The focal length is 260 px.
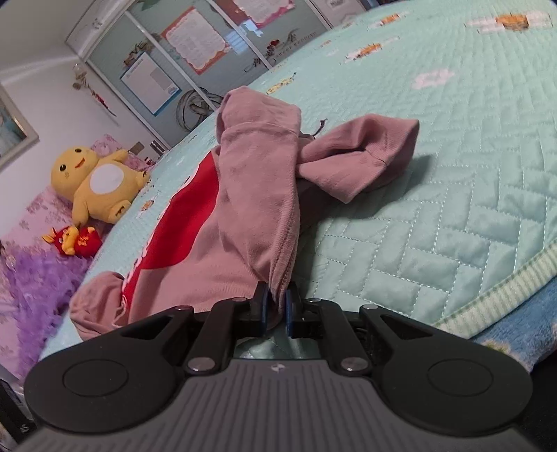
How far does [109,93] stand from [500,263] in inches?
121.04

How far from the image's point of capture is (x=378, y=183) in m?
0.156

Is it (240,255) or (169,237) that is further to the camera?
(169,237)

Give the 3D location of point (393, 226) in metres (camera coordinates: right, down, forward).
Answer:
(0.064, -0.001, 0.138)

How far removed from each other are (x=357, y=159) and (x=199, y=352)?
0.142 metres

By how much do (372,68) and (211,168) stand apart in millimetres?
314

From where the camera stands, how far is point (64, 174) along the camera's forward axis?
3.463ft

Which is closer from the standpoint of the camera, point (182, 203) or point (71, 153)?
point (182, 203)

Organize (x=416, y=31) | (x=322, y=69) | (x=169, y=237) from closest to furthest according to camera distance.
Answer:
(x=169, y=237), (x=416, y=31), (x=322, y=69)

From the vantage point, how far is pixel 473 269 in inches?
3.68

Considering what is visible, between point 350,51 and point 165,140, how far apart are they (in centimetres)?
249.8

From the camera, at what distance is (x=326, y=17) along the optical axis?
1.751 meters

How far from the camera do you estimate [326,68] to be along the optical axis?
1.758 ft

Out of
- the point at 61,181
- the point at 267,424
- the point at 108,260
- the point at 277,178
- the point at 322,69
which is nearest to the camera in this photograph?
the point at 267,424

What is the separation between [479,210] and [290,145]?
0.128 meters

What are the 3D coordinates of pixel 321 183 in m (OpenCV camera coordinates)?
(0.026, -0.028, 0.160)

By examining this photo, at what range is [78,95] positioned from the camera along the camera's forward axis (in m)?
1.644

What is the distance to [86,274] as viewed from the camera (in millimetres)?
870

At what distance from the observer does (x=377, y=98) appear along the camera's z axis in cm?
26.0

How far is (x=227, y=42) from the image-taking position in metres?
1.923

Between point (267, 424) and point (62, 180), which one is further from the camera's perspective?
point (62, 180)

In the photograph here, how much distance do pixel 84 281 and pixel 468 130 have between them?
3.911 feet

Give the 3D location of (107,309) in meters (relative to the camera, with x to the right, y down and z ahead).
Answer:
(-0.223, 0.105, 0.268)
